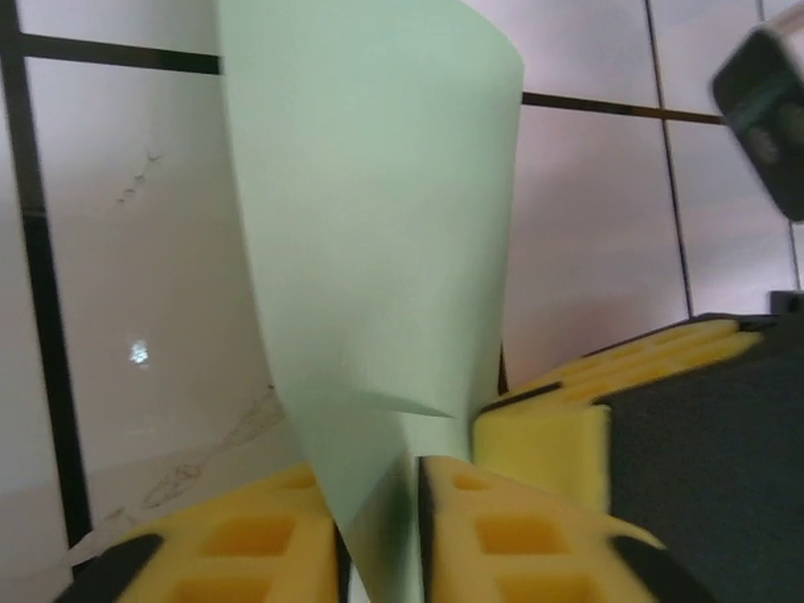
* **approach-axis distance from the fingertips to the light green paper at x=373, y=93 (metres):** 0.06
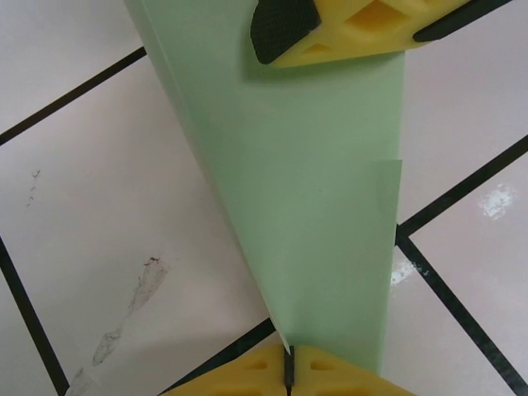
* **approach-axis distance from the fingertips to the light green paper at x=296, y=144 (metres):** 0.04
